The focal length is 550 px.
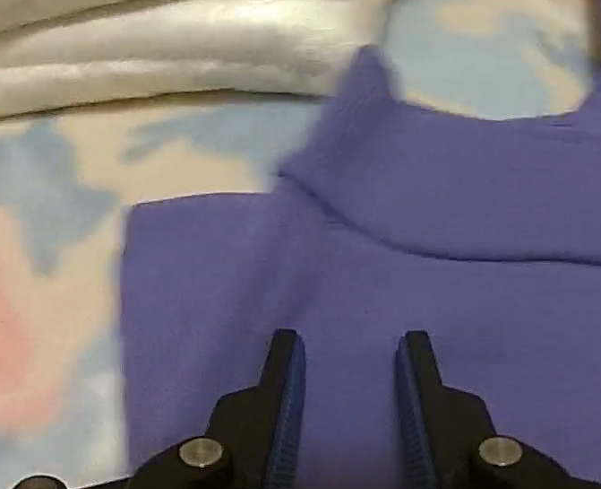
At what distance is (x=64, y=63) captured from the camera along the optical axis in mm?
209

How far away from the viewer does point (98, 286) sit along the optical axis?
0.171 meters

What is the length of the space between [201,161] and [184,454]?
0.133 m

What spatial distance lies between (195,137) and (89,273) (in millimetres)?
66

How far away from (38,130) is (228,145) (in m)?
0.088

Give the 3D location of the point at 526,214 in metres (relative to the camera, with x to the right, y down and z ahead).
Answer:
(0.063, -0.008, 0.145)

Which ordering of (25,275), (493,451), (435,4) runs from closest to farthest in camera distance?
(493,451) → (25,275) → (435,4)

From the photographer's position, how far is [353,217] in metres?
0.152

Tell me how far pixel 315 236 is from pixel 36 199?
0.114m

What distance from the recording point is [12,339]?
161mm

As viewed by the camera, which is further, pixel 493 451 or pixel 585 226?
pixel 585 226

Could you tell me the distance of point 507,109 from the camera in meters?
0.202

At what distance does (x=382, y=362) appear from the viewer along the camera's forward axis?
129 mm

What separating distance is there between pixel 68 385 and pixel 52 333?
0.75 inches

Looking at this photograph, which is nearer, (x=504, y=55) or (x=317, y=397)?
(x=317, y=397)

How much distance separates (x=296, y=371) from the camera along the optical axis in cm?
11.2

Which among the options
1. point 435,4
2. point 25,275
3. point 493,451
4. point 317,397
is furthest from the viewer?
point 435,4

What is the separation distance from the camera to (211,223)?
15.3 cm

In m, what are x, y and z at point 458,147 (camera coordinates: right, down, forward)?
(0.047, -0.029, 0.160)

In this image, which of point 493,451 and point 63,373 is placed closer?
point 493,451

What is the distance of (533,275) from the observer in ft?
0.448

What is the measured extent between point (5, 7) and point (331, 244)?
0.553 feet

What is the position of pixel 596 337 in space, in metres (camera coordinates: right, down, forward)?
(0.074, 0.025, 0.124)
